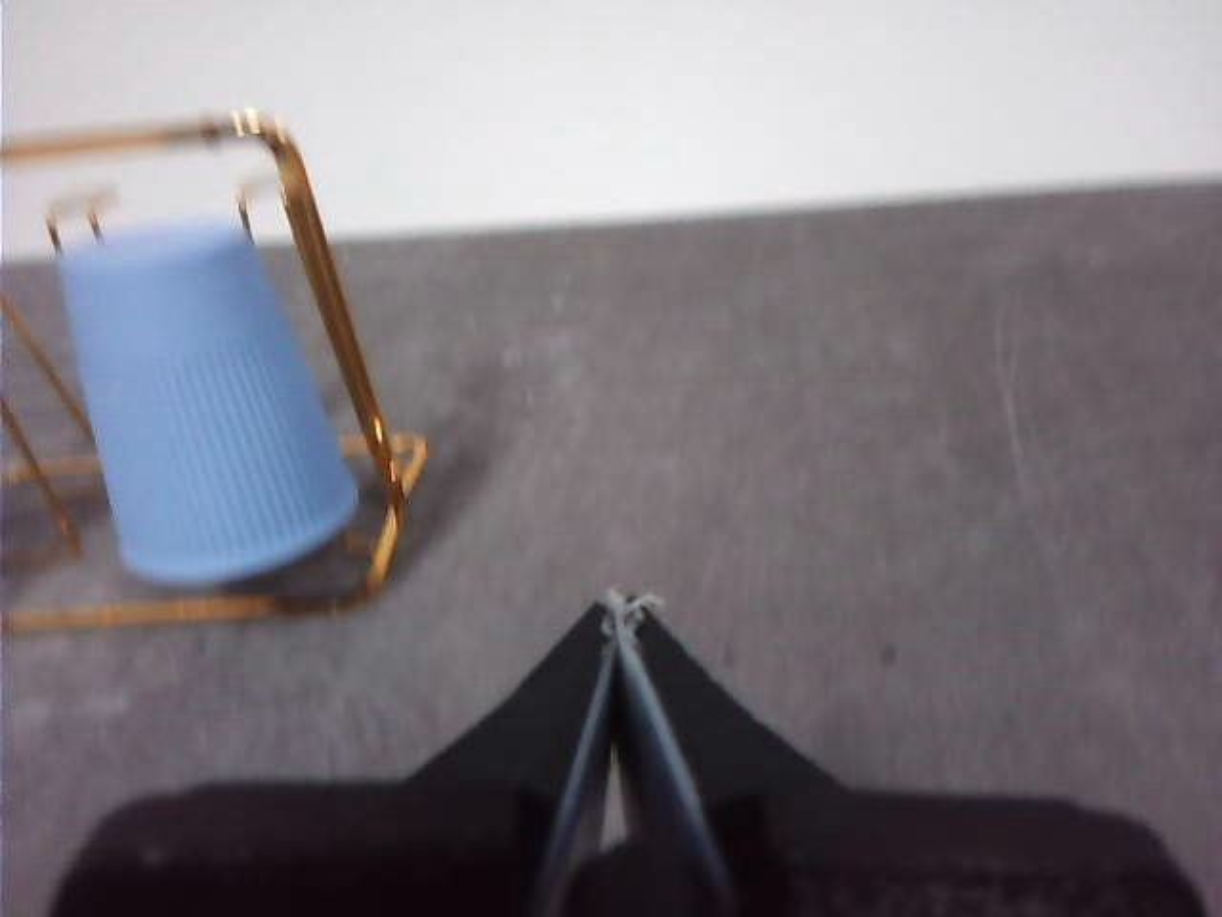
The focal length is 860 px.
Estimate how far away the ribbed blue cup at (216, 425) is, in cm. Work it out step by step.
Physical size: about 11.5 cm
Edge pixels: (170, 224), (250, 574)
Size in the image = sqrt((250 - 170)^2 + (574 - 224)^2) = 359 px
Distance from the camera = focal length * physical size / size in the image = 860 * 11.5 / 359 = 27.5 cm
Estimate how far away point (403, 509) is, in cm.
38.9
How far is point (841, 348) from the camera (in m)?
0.488
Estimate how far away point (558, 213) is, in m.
0.751
